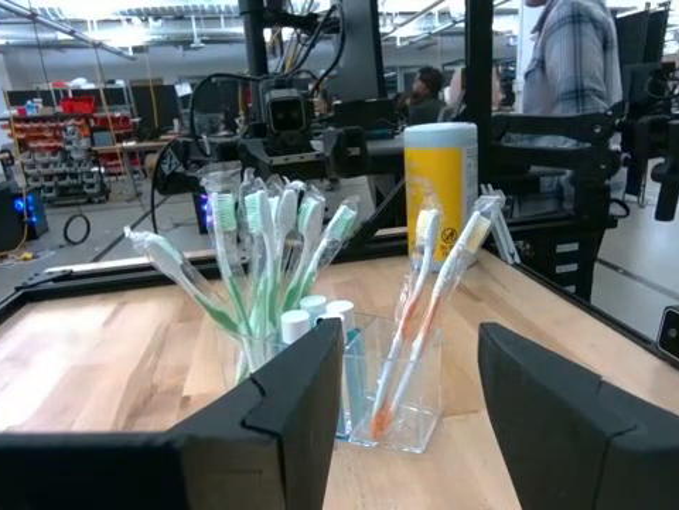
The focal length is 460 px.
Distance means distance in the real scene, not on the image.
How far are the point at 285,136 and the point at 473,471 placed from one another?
418mm

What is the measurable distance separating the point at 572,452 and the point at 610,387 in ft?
0.043

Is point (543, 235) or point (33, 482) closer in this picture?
point (33, 482)

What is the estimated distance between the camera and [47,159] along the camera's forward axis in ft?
14.874

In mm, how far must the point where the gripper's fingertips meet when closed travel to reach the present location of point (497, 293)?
565

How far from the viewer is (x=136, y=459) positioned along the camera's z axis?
36mm

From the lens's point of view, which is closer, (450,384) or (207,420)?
(207,420)

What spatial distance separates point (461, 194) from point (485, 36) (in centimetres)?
25.4

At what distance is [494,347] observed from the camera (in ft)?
0.301

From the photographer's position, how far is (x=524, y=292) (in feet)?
2.058

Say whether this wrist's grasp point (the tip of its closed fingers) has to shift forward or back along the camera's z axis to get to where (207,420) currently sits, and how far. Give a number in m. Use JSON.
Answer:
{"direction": "back", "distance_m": 0.045}

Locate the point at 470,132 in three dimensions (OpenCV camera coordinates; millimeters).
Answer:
(194, -181, 666)

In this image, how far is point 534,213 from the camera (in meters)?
0.946

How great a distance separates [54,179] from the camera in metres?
4.590

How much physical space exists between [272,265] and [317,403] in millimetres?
291

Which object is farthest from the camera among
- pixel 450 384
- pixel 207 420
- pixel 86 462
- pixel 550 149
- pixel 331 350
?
pixel 550 149

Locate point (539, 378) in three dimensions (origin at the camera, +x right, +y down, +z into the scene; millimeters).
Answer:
(33, 20, 73)

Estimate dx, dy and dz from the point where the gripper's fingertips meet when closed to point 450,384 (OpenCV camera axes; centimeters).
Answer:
(9.3, 10.9, 33.9)

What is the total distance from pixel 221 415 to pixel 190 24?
213.51 inches

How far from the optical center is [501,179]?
879 mm

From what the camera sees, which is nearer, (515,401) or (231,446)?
(231,446)

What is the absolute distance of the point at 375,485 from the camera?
1.113ft

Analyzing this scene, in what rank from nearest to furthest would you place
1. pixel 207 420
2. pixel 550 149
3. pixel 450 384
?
pixel 207 420 < pixel 450 384 < pixel 550 149

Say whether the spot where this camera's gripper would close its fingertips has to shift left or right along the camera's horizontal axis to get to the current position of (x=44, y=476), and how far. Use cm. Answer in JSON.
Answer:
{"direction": "left", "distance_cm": 4.1}

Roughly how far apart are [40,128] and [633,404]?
5.434 meters

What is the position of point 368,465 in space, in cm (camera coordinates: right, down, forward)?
(2.3, 16.5, 35.7)

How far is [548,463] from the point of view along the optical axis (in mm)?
71
